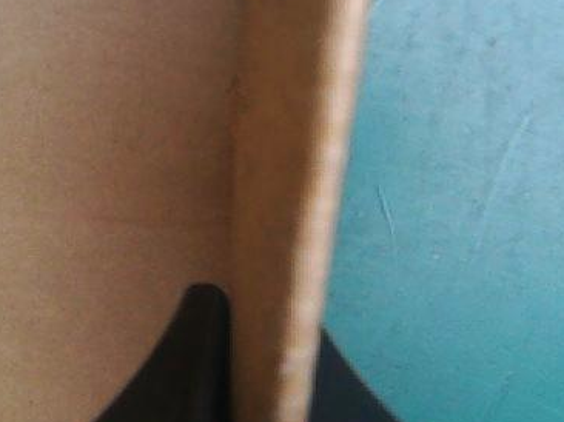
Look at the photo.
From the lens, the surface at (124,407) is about 8 cm away.
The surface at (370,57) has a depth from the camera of 16 cm.
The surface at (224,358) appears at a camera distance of 10 cm.
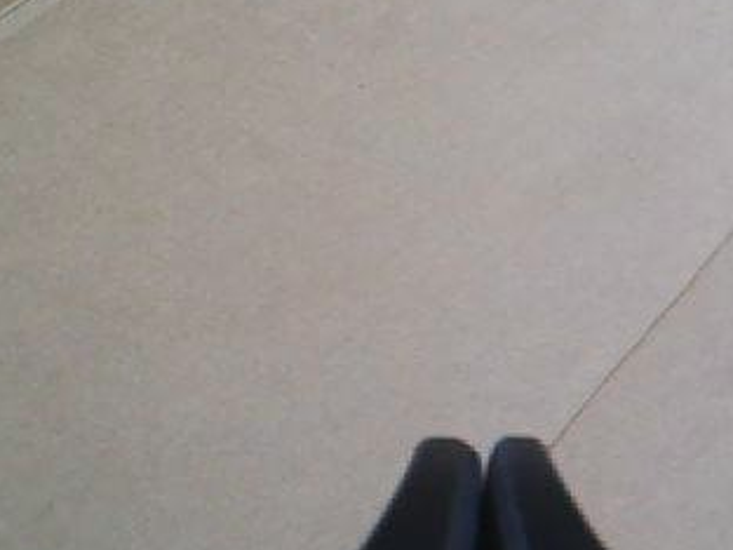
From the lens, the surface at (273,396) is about 27 cm away.
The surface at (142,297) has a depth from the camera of 28 cm.
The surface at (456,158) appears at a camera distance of 30 cm.
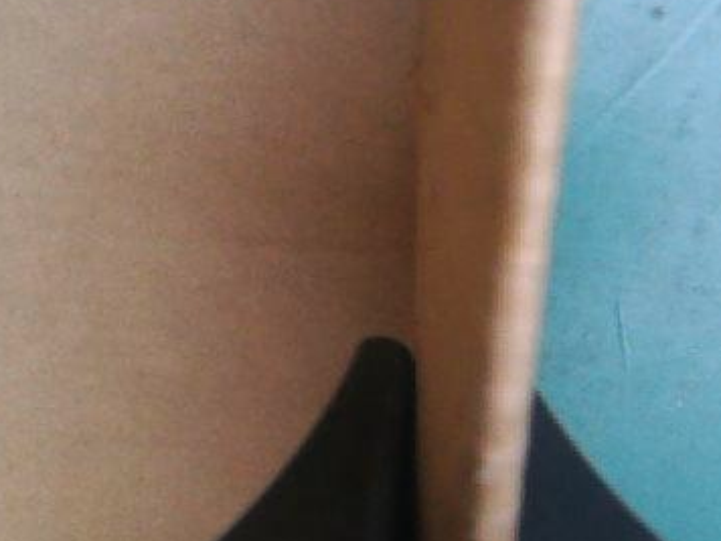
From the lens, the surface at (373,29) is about 15 cm away.
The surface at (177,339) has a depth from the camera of 17 cm.
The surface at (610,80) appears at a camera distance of 16 cm.
